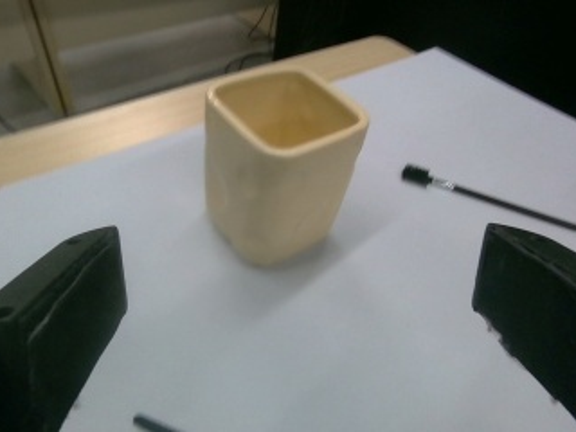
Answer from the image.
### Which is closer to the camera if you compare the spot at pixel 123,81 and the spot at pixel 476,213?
The spot at pixel 476,213.

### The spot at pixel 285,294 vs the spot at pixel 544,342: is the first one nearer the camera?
No.

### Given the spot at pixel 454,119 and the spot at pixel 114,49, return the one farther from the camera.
The spot at pixel 114,49.

